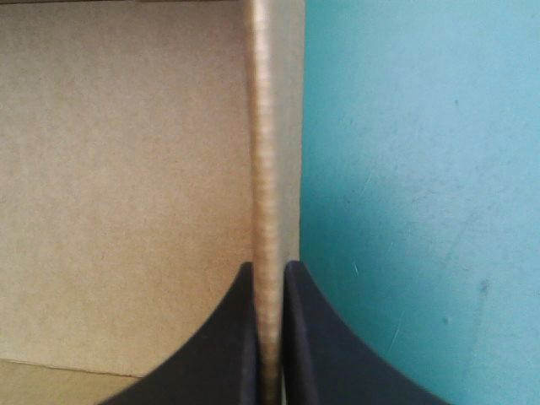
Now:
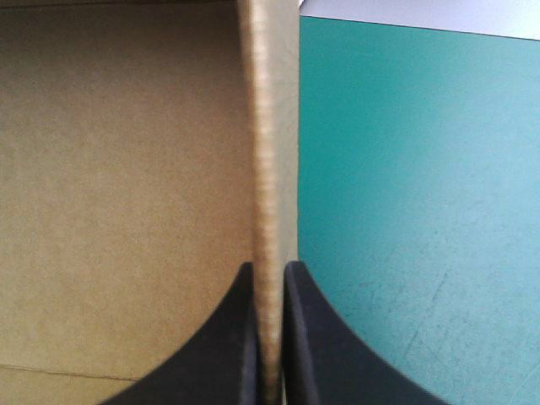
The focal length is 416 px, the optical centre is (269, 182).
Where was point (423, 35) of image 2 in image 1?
out of view
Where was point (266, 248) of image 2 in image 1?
moved
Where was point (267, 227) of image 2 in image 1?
moved
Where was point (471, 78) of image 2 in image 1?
out of view
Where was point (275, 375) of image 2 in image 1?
moved
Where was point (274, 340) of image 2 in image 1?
moved
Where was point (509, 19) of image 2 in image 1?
out of view
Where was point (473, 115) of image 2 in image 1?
out of view
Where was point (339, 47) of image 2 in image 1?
out of view
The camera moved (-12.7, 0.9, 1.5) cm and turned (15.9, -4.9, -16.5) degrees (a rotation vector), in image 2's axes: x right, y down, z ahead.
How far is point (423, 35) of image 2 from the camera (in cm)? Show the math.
In image 1: out of view, so can't triangulate
Depth by eye ≈ 50.9 cm
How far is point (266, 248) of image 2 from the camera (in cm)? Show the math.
In image 1: it moved, so can't triangulate
Depth by eye ≈ 9.5 cm
